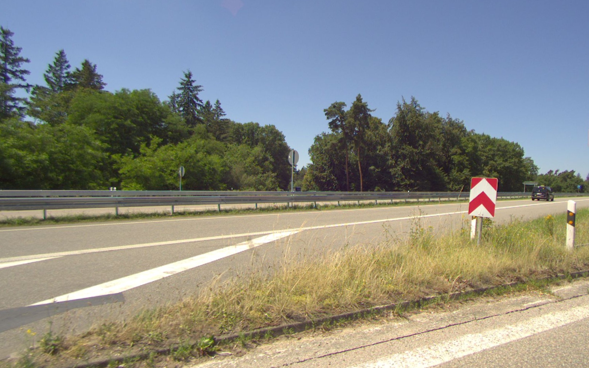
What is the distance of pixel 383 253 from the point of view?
17.9 feet

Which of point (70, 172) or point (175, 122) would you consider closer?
point (70, 172)

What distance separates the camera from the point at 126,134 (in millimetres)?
46231

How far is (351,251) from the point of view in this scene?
554 cm

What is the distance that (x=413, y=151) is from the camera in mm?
73378

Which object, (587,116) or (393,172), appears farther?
(393,172)

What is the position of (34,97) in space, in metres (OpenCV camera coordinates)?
(-36.39, -11.66, 52.37)

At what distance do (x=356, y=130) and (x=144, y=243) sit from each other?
72012 mm

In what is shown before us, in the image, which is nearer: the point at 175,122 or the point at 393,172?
the point at 175,122

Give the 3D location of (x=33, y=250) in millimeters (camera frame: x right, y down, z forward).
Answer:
(-4599, 1134, 6541)

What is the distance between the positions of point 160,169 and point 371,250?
40908mm

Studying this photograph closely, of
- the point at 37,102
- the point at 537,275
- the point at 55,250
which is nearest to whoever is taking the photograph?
the point at 537,275

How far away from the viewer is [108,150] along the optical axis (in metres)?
44.2

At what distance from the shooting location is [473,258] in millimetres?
5223

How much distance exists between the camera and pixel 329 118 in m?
79.0

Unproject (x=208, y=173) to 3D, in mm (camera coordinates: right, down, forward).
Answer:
(-12366, -1400, 52800)

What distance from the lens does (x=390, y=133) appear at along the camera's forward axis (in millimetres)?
76051

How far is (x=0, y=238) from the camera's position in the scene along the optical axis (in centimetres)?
748

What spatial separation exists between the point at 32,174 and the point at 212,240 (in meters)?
30.8

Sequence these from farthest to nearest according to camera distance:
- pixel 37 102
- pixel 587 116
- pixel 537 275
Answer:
pixel 37 102, pixel 587 116, pixel 537 275

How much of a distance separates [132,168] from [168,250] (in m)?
37.3

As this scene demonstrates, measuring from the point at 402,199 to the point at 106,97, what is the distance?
37494 millimetres

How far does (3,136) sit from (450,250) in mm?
35874
